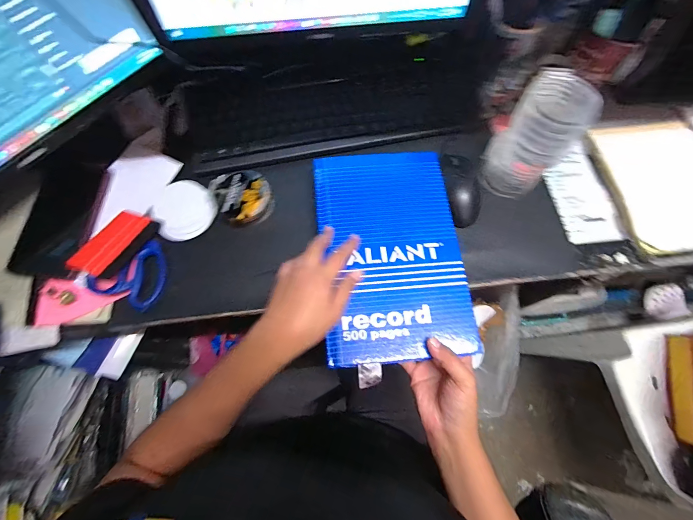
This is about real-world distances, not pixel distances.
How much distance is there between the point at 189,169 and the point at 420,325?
0.40 m

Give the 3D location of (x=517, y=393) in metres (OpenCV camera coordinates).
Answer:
(0.526, 0.410, 0.965)

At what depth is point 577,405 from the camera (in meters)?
0.98

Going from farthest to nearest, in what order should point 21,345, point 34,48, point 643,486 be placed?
point 643,486, point 21,345, point 34,48

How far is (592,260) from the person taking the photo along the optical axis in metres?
0.43

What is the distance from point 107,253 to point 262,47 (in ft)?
1.17

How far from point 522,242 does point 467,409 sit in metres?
0.25

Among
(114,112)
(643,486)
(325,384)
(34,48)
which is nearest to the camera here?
(34,48)

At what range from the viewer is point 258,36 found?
44.4 centimetres

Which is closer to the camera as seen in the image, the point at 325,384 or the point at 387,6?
the point at 387,6

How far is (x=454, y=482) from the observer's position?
1.106ft

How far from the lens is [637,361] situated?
0.65 meters

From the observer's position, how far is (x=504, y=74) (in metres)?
0.47

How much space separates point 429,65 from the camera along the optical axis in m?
0.52

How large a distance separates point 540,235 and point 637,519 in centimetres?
105.0

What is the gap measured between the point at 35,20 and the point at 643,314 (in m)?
1.46

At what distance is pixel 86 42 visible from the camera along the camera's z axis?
36.6cm

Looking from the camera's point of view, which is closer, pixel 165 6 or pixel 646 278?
pixel 165 6

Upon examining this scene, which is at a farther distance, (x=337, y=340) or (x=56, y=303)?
(x=56, y=303)

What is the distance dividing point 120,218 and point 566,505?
0.69 m

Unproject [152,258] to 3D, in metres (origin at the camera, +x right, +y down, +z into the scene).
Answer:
(-0.264, -0.002, 0.426)

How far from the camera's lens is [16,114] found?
1.180ft

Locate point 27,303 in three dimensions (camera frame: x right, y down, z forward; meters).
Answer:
(-0.414, 0.056, 0.407)
